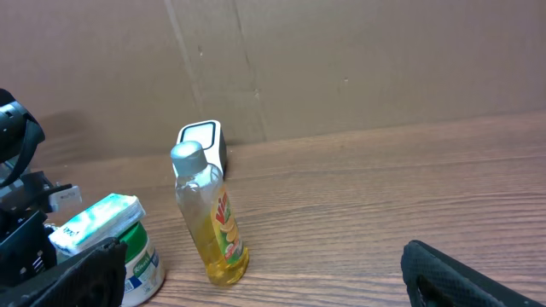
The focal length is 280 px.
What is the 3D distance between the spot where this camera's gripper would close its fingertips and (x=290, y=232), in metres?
0.281

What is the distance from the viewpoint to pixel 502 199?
34.2 cm

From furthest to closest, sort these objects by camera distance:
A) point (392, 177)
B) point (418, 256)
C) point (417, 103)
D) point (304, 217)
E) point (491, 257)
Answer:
point (417, 103) > point (392, 177) > point (304, 217) > point (491, 257) > point (418, 256)

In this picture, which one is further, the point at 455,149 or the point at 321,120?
the point at 321,120

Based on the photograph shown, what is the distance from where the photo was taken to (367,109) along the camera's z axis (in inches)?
22.45

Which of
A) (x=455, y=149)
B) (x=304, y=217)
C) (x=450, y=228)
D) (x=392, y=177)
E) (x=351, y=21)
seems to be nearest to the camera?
(x=450, y=228)

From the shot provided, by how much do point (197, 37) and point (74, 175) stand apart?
19.06 inches

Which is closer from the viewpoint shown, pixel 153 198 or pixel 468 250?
pixel 468 250

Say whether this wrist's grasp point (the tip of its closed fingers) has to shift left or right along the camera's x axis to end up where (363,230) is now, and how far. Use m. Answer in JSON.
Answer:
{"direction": "right", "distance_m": 0.115}

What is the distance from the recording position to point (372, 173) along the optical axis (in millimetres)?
449

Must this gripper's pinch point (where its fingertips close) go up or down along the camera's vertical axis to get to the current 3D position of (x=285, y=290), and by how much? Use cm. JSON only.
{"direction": "down", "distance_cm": 11.1}

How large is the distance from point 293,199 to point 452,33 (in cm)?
40.3

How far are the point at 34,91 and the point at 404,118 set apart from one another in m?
0.921

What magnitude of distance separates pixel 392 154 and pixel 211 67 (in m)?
0.406

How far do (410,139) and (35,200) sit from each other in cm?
58.0

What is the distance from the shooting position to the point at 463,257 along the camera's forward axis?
28.1cm

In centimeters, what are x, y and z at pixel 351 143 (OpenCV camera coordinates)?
(16.3, -1.7, 55.5)

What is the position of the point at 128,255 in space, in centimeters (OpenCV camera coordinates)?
(-15.0, 10.9, 28.9)

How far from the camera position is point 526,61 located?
0.478 meters

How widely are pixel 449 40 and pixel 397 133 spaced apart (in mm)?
186

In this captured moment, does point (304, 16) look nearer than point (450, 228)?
No

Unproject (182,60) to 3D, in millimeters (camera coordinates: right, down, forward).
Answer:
(-193, -201, 602)

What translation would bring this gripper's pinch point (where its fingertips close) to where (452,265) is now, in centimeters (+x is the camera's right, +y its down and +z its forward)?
(4.9, -0.5, -2.2)

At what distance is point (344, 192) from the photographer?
420mm

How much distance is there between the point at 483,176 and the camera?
0.387 m

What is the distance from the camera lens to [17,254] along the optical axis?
0.265 m

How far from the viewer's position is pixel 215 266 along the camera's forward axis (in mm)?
303
